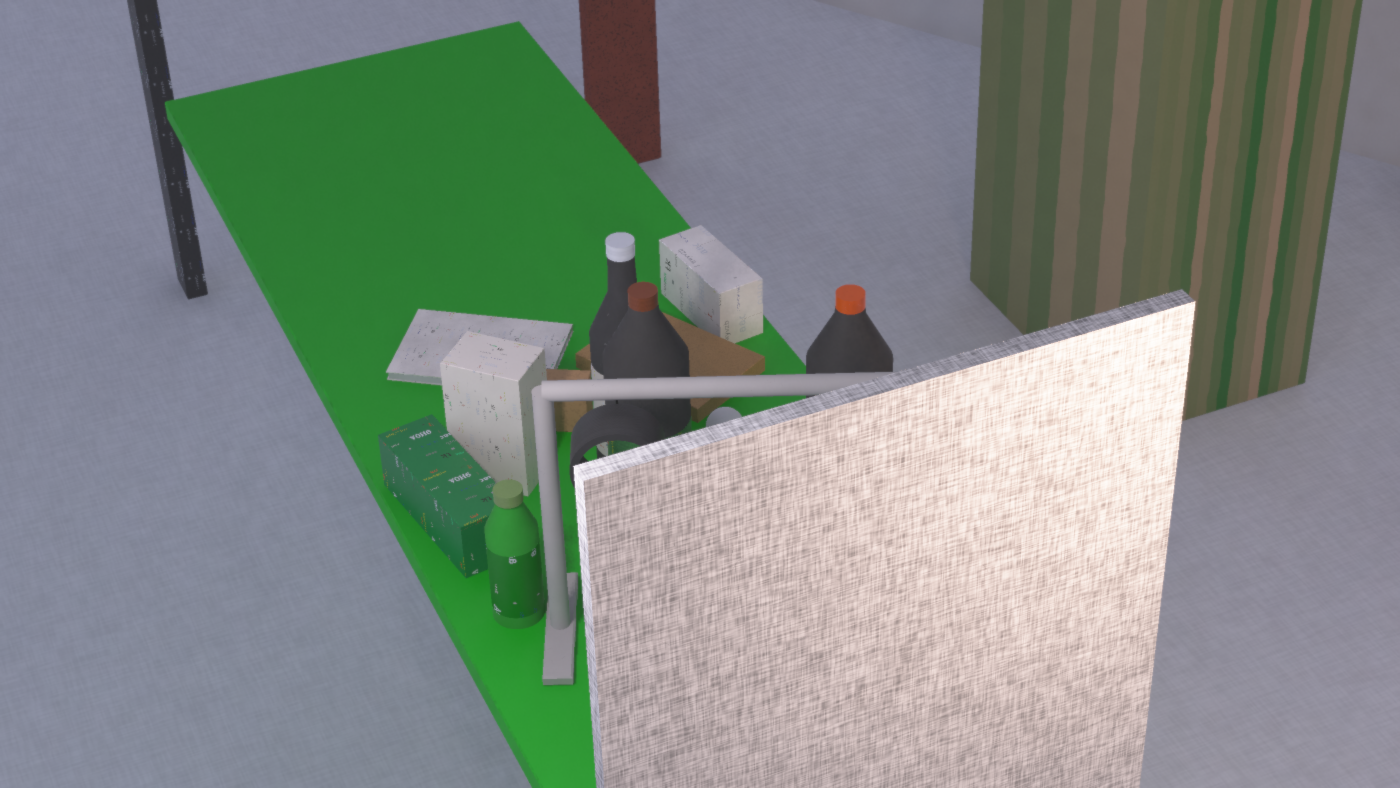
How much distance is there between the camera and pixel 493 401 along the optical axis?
8.605 feet

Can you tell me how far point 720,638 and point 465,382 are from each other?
27.33 inches

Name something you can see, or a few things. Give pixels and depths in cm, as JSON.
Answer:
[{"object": "box", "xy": [711, 285], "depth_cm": 286.6}]

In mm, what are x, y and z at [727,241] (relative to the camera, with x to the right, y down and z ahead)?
(53, -296, 4766)

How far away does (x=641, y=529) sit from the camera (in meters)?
1.92

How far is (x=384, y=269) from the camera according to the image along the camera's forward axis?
305.4 centimetres

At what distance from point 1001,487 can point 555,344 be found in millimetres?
946

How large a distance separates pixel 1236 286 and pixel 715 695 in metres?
2.31

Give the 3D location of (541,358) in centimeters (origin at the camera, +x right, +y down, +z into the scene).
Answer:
(-17.0, -3.8, 263.8)

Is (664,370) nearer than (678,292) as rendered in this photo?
Yes

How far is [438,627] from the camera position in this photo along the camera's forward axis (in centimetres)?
389.0

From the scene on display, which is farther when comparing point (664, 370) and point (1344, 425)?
point (1344, 425)

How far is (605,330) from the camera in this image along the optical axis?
2580 millimetres

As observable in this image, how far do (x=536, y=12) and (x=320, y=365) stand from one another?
9.118ft

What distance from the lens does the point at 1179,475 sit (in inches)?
163.42

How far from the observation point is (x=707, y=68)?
17.449 ft

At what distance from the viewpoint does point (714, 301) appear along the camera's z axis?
2871 millimetres

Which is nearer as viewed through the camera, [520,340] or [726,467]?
[726,467]
